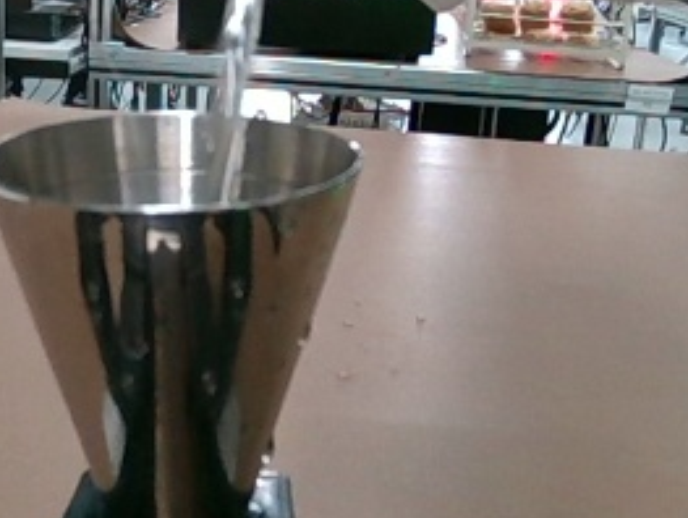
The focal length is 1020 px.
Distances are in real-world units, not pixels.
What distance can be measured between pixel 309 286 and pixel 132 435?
2.8 cm

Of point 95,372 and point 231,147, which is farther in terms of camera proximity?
point 231,147

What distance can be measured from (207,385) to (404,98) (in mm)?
1774

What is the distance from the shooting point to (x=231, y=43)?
16.6 centimetres

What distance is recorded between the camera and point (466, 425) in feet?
1.873

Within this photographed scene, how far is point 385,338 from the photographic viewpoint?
673 millimetres

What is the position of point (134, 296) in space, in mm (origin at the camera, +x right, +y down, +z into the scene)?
(-23, 4, 112)

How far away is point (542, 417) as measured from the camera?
0.590 meters

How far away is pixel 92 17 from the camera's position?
180.9 cm

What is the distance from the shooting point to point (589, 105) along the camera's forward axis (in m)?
1.885

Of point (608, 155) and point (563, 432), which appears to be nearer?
point (563, 432)

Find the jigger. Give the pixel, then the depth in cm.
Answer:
[171,289], 11.1 cm

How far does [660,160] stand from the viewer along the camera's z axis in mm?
1244

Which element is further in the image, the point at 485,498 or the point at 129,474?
the point at 485,498

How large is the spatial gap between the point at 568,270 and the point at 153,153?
2.350ft

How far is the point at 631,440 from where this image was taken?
22.61 inches

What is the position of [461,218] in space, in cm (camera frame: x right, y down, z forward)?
(10.6, -3.8, 94.3)
